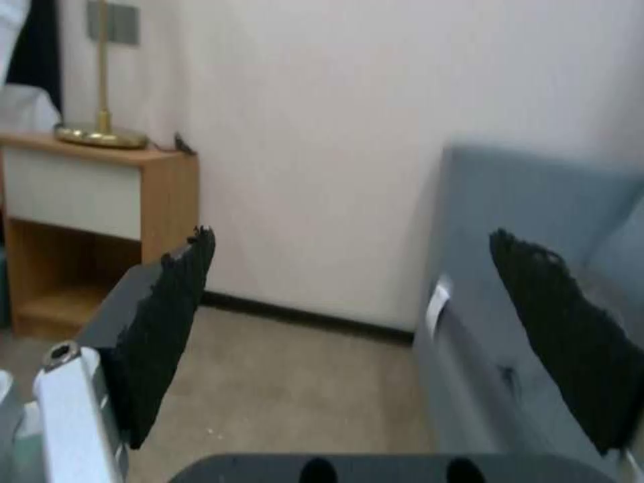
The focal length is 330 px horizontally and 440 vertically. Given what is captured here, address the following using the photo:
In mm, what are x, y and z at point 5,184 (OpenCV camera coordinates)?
(-834, -110, 850)

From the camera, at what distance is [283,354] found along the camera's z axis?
3.449 feet

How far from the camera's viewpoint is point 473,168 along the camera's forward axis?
93.6cm

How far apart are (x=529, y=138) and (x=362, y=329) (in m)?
0.732

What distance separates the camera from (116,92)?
1.137m

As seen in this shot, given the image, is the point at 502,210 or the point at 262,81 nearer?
the point at 502,210

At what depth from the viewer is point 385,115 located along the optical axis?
42.09 inches

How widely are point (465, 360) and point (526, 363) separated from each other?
0.113 metres

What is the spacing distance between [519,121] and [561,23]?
0.751 ft

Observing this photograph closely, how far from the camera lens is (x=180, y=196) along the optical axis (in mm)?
1028

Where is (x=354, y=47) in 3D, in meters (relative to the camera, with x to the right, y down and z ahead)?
(0.101, -0.464, 1.040)

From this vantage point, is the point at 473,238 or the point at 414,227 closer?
the point at 473,238

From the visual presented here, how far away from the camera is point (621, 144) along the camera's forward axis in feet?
3.310

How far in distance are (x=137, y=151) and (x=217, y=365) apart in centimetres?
51.6

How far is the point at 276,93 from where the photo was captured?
3.569 ft

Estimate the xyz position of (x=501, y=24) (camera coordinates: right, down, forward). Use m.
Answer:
(0.543, -0.495, 0.985)

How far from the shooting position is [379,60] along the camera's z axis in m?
1.039

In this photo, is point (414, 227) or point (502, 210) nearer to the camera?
point (502, 210)

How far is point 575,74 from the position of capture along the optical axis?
989 mm

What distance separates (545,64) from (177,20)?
117.7 centimetres

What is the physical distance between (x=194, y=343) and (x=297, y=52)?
2.556 ft
